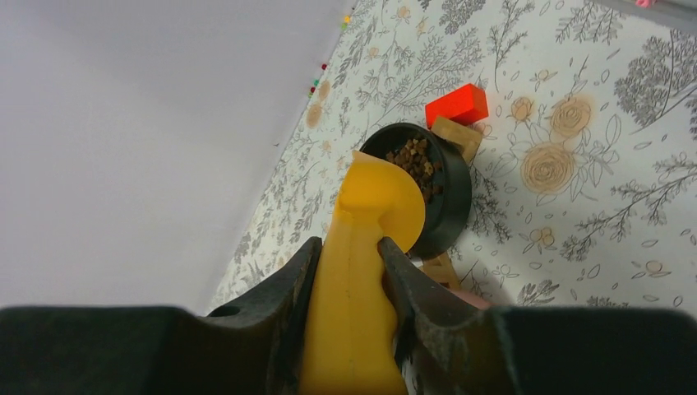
I want to know how far point (362, 30) is from the camera. (in cm) -> Approximately 47.5 cm.
I want to know how far point (463, 35) is from the camera. (in cm) -> Approximately 34.7 cm.
I want to know how far point (667, 81) is from the camera. (in cm) -> Approximately 22.2 cm.
I want to know how far point (166, 258) is from the camera. (in cm) -> Approximately 67.1 cm.
I want to know how far point (157, 326) is from the camera. (in cm) -> Approximately 3.3 cm.
I want to know how far point (364, 325) is from the camera. (in cm) -> Approximately 8.5 cm.
what depth is point (556, 20) at
(in cm) -> It's 28.1 cm away.
